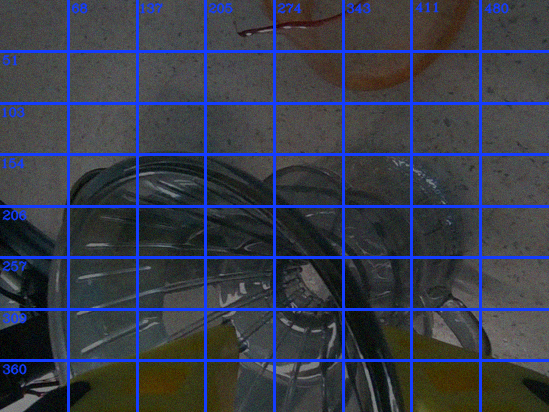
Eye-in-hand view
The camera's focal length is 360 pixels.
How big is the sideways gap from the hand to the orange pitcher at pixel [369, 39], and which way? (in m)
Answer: right 0.042 metres
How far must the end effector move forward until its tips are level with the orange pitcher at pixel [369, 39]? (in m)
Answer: 0.174 metres
